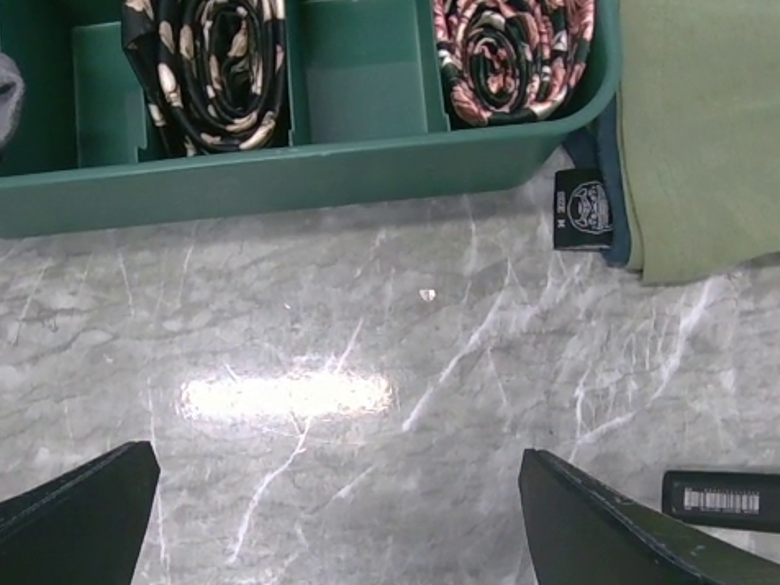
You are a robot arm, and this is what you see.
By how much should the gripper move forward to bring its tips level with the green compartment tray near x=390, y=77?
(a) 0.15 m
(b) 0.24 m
b
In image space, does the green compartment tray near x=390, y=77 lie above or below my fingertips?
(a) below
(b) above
b
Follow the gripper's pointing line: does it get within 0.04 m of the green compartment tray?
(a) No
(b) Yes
b
